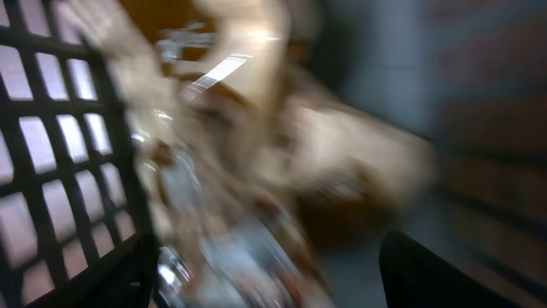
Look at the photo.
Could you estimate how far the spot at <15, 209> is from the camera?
13.9 centimetres.

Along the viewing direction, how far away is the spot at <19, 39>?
15.1 centimetres.

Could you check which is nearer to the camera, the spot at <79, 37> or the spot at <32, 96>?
The spot at <32, 96>.

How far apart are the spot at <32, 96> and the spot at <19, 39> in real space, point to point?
3.1 centimetres.

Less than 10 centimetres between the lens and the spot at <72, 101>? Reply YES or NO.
NO.

